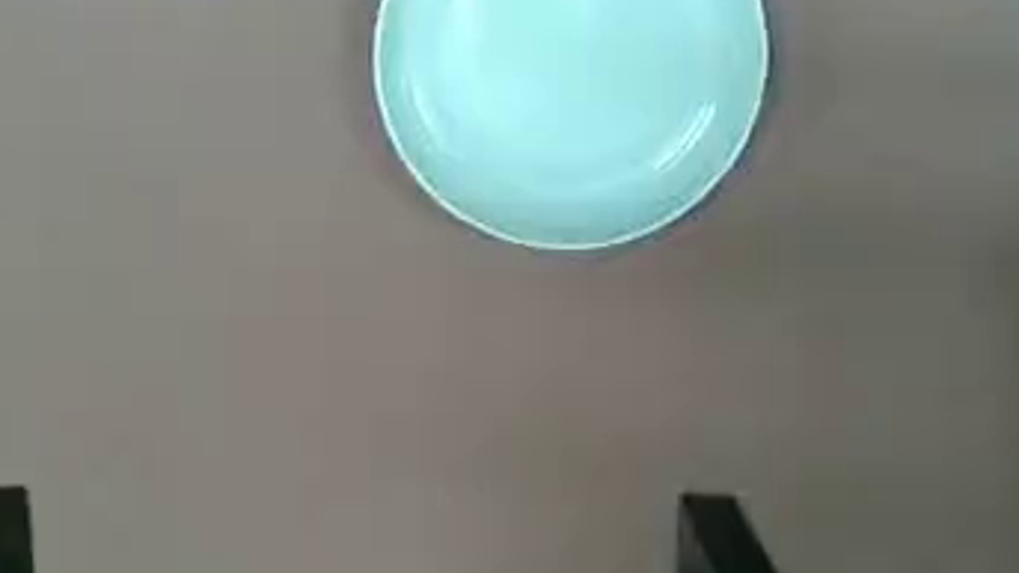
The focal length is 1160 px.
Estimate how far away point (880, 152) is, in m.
0.61
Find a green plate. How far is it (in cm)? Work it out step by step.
Position in the image: (571, 51)
Opposite edges: (372, 56), (770, 56)
Size in the image = 770 - 372 = 398 px
Physical size ≈ 20.5 cm
Depth = focal length × physical size / size in the image = 1160 × 20.5 / 398 = 59.7 cm
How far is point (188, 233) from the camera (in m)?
0.65
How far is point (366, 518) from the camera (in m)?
0.67
